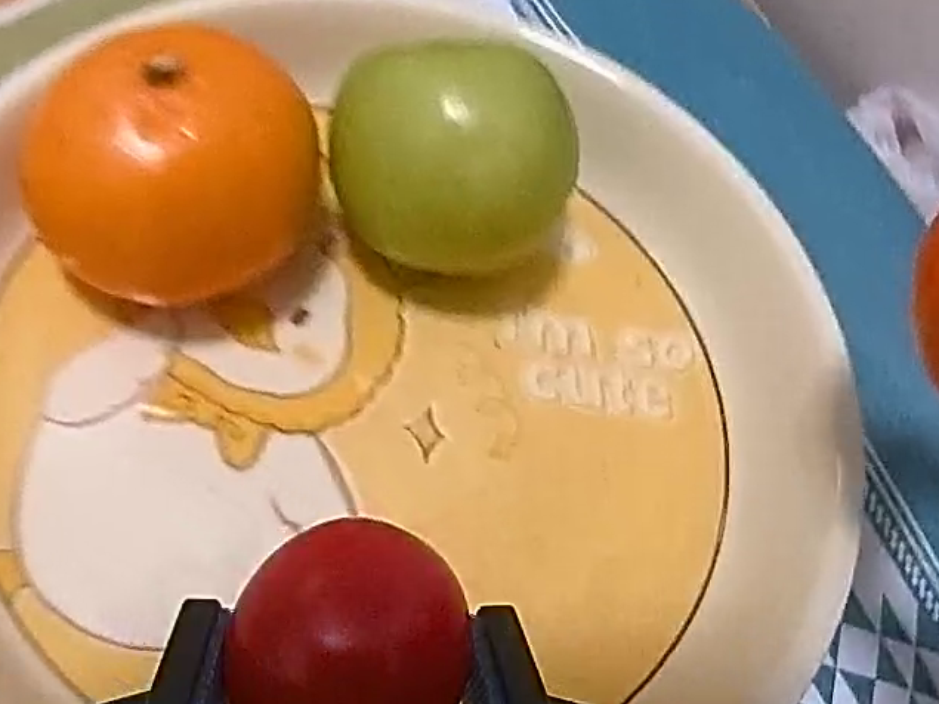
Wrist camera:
In a depth map coloured red for near and blue for far, would the green apple be redder than the red fruit near (351, 647)?
Answer: no
With y measured downward from the top of the image, whose center has the higher y number, the red fruit near (351, 647) or the green apple?
Answer: the red fruit
In top-left-origin pixel coordinates, is the y of the green apple minus the y of the red fruit near (351, 647) negative or positive?
Answer: negative
